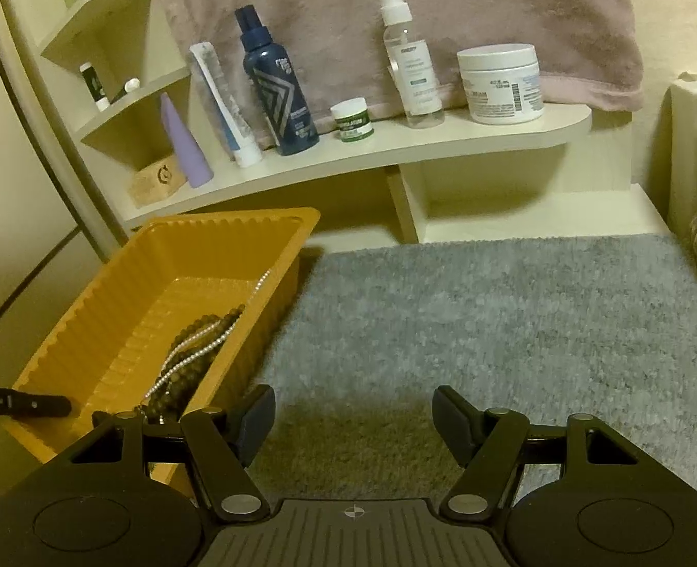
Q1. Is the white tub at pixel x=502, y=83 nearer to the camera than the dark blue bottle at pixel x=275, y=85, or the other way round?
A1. white tub

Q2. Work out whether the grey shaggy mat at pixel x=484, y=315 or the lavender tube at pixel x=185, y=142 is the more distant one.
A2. lavender tube

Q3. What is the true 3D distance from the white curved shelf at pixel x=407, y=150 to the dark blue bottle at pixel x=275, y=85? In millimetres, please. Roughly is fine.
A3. 139

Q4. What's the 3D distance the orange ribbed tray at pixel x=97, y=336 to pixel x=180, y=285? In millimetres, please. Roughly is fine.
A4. 113

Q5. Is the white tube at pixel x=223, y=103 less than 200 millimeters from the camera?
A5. No

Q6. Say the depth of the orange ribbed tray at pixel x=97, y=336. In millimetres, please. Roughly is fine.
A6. 313

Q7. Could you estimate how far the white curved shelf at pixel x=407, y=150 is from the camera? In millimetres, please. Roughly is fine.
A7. 278

